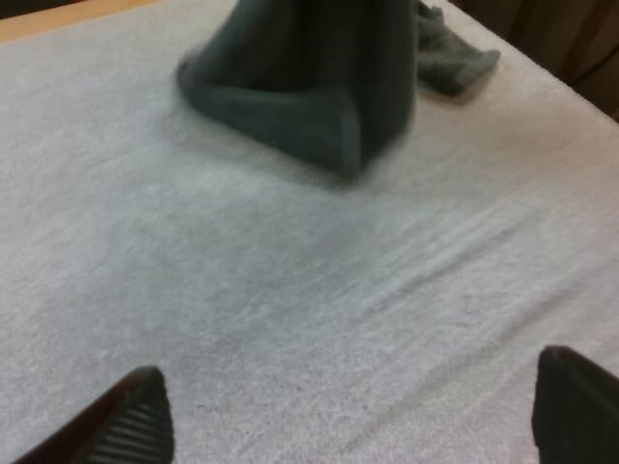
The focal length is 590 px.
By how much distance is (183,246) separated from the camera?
18.54 inches

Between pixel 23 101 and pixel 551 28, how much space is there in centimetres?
125.8

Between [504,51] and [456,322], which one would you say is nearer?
[456,322]

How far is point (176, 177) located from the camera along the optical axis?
51.5 cm

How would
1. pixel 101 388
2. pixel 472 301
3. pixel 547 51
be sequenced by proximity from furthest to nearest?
1. pixel 547 51
2. pixel 472 301
3. pixel 101 388

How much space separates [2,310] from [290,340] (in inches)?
7.96

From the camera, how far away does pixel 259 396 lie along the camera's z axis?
15.91 inches

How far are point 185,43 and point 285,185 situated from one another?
22.1 cm

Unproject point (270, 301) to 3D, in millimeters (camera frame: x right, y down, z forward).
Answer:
(-39, 45, 452)

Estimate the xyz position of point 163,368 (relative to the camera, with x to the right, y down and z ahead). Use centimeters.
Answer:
(-10.8, 8.7, 40.6)

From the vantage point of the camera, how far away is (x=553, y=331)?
1.556 ft

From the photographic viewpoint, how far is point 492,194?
0.563 metres

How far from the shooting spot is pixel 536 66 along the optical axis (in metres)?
0.710

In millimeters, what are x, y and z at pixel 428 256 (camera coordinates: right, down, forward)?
(92, 12, 504)

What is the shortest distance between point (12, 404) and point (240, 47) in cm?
32.7

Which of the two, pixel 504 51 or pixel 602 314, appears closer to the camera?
pixel 602 314

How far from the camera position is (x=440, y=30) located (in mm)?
667

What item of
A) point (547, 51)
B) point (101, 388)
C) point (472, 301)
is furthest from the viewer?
point (547, 51)

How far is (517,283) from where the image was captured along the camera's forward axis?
0.499 meters

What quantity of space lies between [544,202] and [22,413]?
0.468m

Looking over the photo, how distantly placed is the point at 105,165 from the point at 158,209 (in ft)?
0.216

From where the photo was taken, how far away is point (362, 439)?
1.301 ft

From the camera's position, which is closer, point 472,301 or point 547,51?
point 472,301
